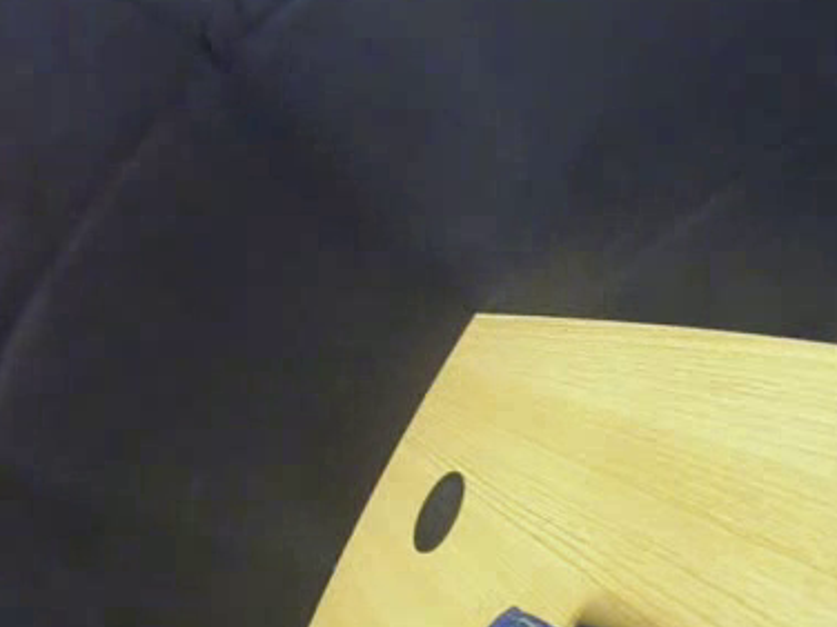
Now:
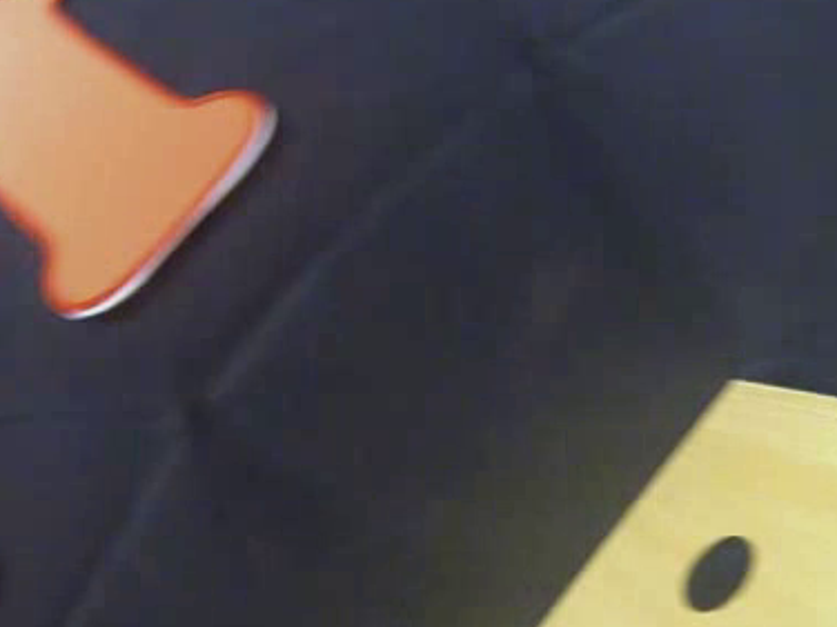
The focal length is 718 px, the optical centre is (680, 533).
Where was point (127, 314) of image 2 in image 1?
out of view
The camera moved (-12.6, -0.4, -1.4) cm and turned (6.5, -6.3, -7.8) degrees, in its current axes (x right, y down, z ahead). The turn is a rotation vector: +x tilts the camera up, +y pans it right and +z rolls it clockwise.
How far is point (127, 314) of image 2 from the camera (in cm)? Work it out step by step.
Same point in image 1: out of view, so can't triangulate
Depth by eye ≈ 31.0 cm
